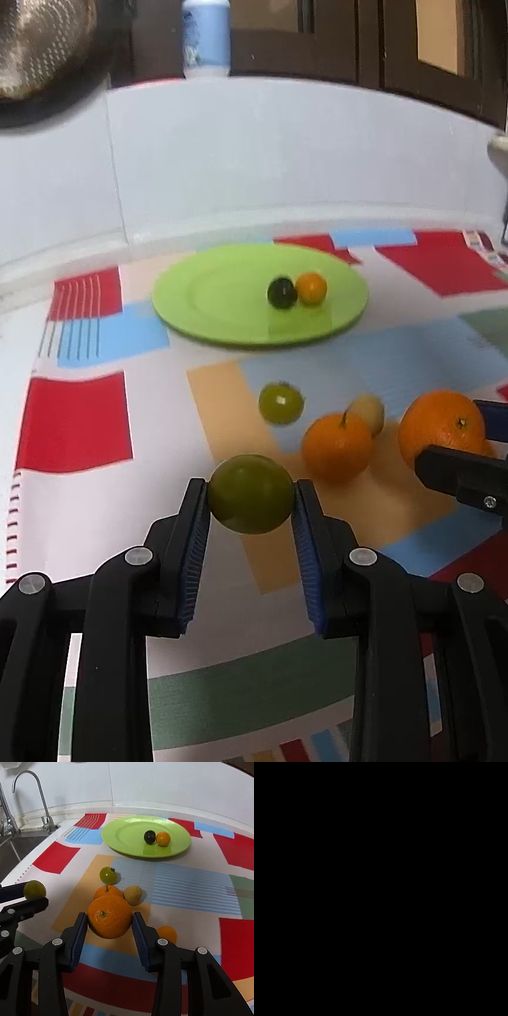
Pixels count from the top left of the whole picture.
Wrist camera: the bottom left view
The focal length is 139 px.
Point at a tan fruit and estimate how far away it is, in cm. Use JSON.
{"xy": [132, 894], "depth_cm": 18.0}
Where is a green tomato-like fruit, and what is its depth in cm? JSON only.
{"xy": [108, 875], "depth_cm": 21.4}
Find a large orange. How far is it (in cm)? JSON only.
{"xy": [109, 919], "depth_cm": 10.7}
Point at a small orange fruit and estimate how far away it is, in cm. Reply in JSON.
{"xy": [163, 838], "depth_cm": 26.8}
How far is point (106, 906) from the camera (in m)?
0.11
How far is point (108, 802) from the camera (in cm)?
42.7
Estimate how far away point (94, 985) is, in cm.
11.9
